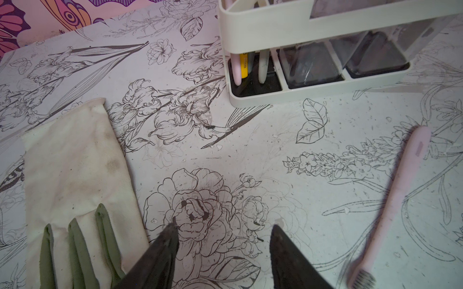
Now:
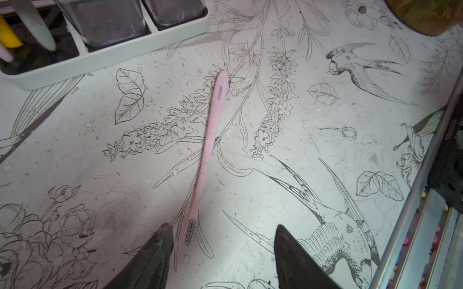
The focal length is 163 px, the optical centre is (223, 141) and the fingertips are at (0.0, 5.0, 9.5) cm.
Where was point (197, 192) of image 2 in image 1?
[375, 246]
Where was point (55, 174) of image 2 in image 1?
[246, 164]
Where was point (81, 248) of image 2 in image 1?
[253, 232]
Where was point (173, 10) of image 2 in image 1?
[372, 63]
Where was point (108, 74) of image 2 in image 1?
[297, 101]
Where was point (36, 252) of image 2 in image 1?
[224, 215]
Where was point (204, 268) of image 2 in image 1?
out of view
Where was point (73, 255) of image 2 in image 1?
[247, 234]
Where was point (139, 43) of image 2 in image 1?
[332, 86]
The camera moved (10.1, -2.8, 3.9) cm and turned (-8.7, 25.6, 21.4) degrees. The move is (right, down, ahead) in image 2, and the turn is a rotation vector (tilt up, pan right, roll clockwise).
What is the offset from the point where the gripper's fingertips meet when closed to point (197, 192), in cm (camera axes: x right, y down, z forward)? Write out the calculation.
Same point in image 1: (375, 246)
Lens distortion: small
Without the rotation = (375, 246) rotated by (8.7, -25.6, -21.4) degrees = (285, 161)
Shift in x = 285 - 197 = 88 px
Pixels from centre = 285 - 223 = 62 px
Depth = (focal length · move right - pixels from centre · move ahead) / shift = (163 · 10.1 - 62 · 3.9) / 88 = (1646.3 - 241.8) / 88 = 1404.5 / 88 = 16.0 cm
Right of the camera ≈ -2.6 cm
Down from the camera ≈ 4.7 cm
Offset = (right, down, depth) - fingertips = (-2.6, 4.7, 16.0) - (0.0, 5.0, 9.5) = (-2.6, -0.3, 6.5) cm
If I closed now, would that point be between the fingertips? no
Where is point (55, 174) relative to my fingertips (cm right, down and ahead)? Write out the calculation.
Same point in image 1: (246, 164)
Lens distortion: small
Without the rotation = (246, 164) rotated by (8.7, -25.6, -21.4) degrees = (176, 143)
Shift in x = 176 - 55 = 121 px
Pixels from centre = 176 - 223 = -47 px
Depth = (focal length · move right - pixels from centre · move ahead) / shift = (163 · 10.1 - (-47) · 3.9) / 121 = (1646.3 - (-183.3)) / 121 = 1829.6 / 121 = 15.1 cm
Right of the camera ≈ -15.7 cm
Down from the camera ≈ 2.9 cm
Offset = (right, down, depth) - fingertips = (-15.7, 2.9, 15.1) - (0.0, 5.0, 9.5) = (-15.7, -2.1, 5.6) cm
If I closed now, would that point be between the fingertips? no
